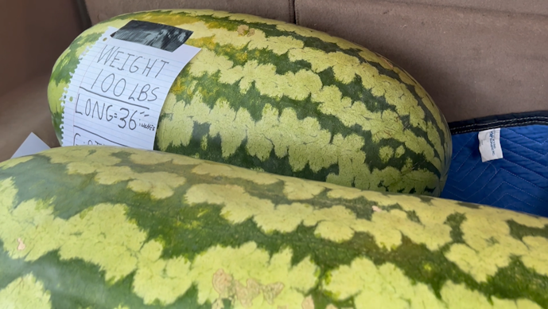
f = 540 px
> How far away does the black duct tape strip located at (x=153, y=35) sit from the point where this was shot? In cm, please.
The distance between the camera and the black duct tape strip located at (x=153, y=35) comes out to 107.9 centimetres.
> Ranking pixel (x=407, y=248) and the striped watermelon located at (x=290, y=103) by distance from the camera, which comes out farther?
Given pixel (x=407, y=248) and the striped watermelon located at (x=290, y=103), the farther one from the lens is the striped watermelon located at (x=290, y=103).
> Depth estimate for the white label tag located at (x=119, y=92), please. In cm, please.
Measured from the camera, the white label tag located at (x=119, y=92) is 104.8 centimetres away.
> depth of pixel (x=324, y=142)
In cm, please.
Seen from the camera, pixel (x=324, y=142) lies at a depth of 95.8 centimetres.
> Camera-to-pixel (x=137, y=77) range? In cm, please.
The range from the camera to pixel (x=137, y=77) is 104.3 centimetres.
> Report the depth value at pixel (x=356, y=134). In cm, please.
From where the picture was taken, pixel (x=356, y=134) is about 95.5 centimetres away.
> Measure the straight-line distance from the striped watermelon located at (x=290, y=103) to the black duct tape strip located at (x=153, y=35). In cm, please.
The segment joining the striped watermelon located at (x=290, y=103) and the black duct tape strip located at (x=153, y=35) has a length of 33.0 centimetres.
